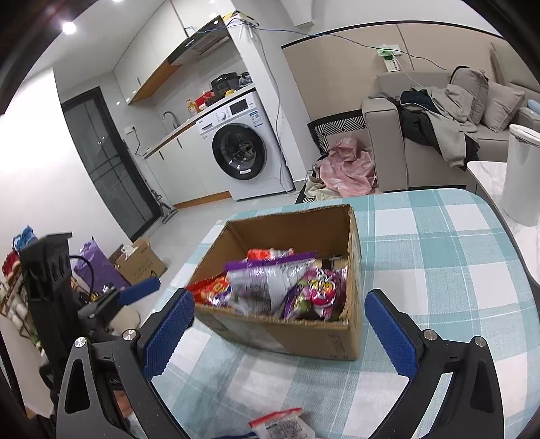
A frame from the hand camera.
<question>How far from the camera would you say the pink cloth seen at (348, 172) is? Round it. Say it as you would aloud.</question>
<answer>One hundred forty-four centimetres</answer>
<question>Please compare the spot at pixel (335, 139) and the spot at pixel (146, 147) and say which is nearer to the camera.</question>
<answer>The spot at pixel (335, 139)</answer>
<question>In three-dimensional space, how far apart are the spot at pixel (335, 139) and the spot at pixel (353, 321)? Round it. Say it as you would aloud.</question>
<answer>One hundred eighty-nine centimetres</answer>
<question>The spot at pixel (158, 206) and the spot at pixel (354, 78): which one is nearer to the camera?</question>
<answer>The spot at pixel (354, 78)</answer>
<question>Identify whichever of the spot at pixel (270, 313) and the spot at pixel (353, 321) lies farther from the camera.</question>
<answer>The spot at pixel (270, 313)</answer>
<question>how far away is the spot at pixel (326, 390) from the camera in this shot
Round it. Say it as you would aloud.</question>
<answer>Seventeen centimetres</answer>
